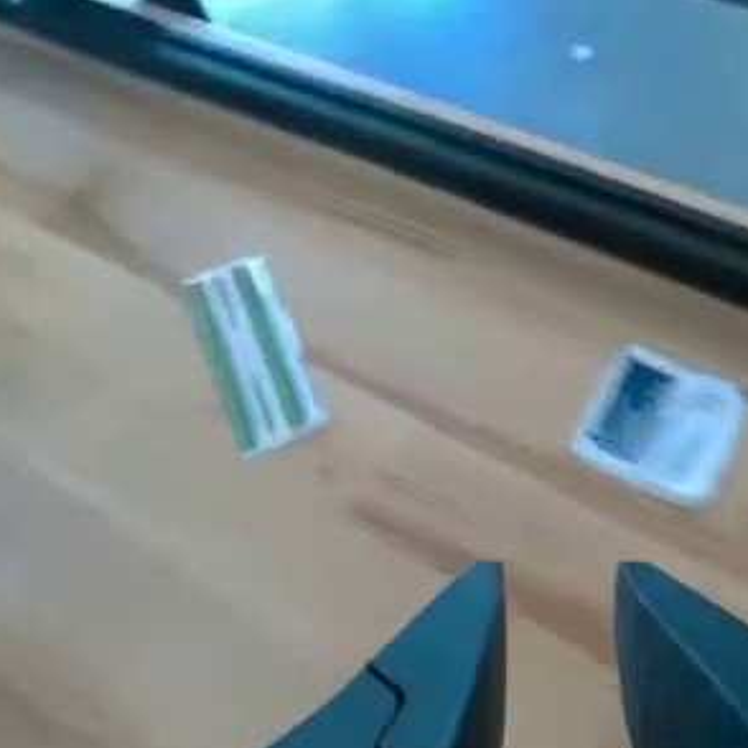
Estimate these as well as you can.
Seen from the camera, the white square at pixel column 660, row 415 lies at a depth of 30 centimetres.
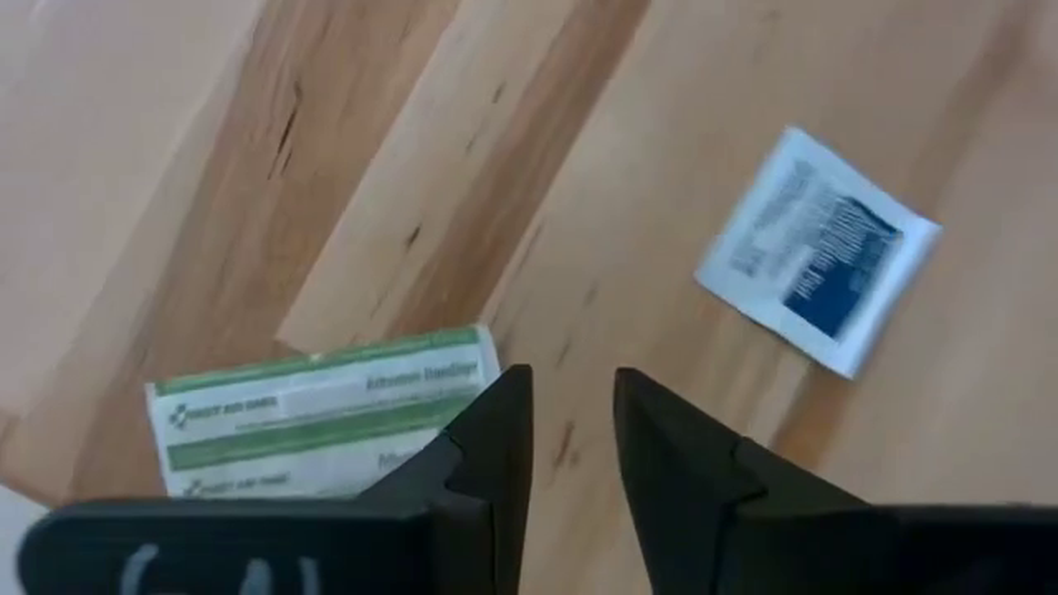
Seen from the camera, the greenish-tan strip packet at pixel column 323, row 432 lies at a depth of 14 centimetres.
